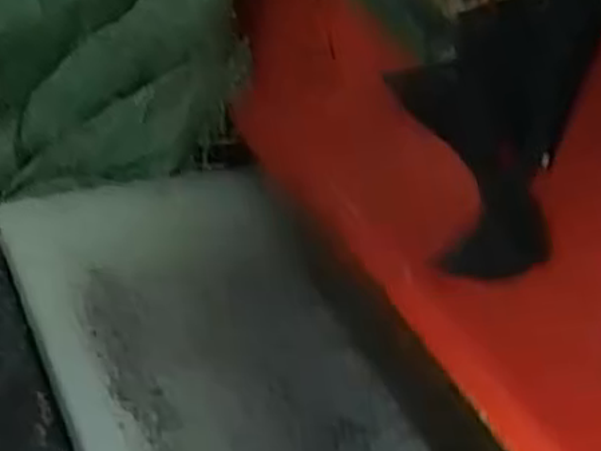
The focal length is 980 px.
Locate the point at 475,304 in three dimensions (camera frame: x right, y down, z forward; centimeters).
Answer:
(10.4, 4.7, 58.9)

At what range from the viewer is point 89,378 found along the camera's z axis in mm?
620

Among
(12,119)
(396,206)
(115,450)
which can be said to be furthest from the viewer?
(396,206)

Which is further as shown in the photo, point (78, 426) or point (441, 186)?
point (441, 186)

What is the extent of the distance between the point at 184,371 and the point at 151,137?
198mm

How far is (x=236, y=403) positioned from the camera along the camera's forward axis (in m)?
0.63

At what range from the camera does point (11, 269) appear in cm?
69.4

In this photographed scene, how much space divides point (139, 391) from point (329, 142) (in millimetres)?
293

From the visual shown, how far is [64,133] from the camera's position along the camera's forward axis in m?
0.73

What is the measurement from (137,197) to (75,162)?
5.8 cm

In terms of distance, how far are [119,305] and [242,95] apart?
0.600 ft

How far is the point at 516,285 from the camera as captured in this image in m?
0.56

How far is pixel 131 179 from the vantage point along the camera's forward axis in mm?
739

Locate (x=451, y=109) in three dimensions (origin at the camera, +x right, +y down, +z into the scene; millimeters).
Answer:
(120, -93, 797)

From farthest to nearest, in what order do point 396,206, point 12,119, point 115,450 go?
point 396,206 → point 12,119 → point 115,450

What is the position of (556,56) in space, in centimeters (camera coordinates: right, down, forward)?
(17.3, -11.4, 68.4)

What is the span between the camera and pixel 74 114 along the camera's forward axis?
2.390 ft

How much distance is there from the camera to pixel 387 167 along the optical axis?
0.78 meters

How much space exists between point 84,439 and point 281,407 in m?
0.13

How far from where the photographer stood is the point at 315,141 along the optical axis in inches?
32.37

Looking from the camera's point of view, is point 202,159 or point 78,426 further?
point 202,159

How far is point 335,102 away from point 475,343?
0.25 meters

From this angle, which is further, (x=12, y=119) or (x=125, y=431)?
(x=12, y=119)
